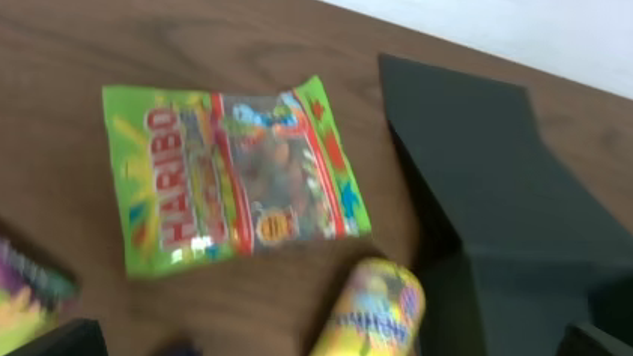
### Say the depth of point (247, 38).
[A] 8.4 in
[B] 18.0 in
[B]

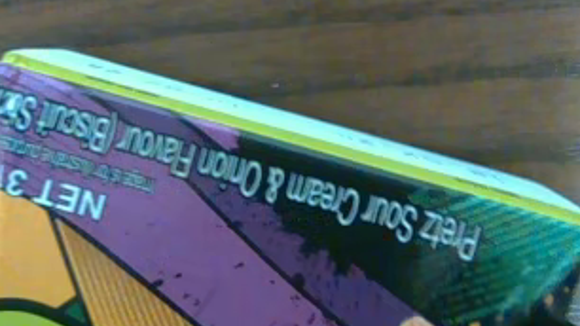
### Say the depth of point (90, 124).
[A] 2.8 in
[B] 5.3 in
[A]

